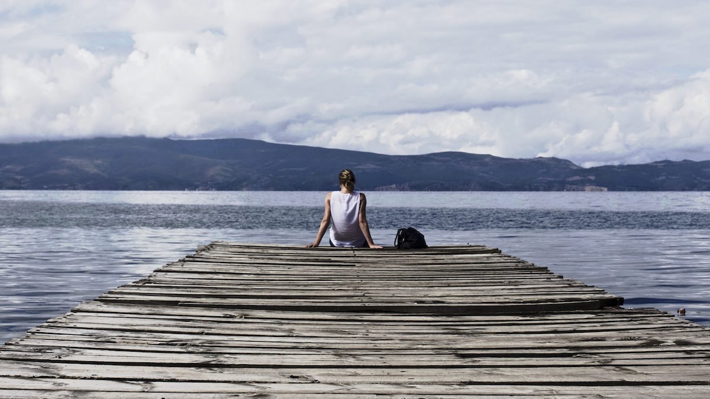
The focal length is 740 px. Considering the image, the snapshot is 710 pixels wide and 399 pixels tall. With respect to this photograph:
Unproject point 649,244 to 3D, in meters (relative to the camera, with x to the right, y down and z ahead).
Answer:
(15.78, 2.41, 39.53)

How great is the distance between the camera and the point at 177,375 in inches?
216

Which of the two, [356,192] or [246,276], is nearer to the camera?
[246,276]

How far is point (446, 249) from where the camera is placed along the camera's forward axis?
1525 centimetres

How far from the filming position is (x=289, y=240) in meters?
42.8

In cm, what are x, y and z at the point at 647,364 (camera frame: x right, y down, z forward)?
(234, 132, 590)

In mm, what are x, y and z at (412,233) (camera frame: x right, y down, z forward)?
(1212, 708, 15484)

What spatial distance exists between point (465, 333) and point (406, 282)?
350 centimetres

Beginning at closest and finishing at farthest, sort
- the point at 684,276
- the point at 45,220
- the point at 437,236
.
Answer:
1. the point at 684,276
2. the point at 437,236
3. the point at 45,220

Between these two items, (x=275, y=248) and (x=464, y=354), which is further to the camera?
(x=275, y=248)

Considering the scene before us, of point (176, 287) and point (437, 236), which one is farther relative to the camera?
point (437, 236)

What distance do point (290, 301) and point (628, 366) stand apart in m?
4.23

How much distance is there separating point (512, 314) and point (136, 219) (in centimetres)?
6578

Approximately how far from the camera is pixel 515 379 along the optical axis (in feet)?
17.9

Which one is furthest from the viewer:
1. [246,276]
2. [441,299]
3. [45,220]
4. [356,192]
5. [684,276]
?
[45,220]

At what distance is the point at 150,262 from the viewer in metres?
28.2

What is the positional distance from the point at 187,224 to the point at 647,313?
56618 millimetres

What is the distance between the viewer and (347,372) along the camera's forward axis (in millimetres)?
5641

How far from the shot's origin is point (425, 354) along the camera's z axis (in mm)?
6258

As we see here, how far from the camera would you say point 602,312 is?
8.38m

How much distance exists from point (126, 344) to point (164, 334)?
53 cm

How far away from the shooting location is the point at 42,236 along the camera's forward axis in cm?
4338

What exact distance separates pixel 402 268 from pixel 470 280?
187cm
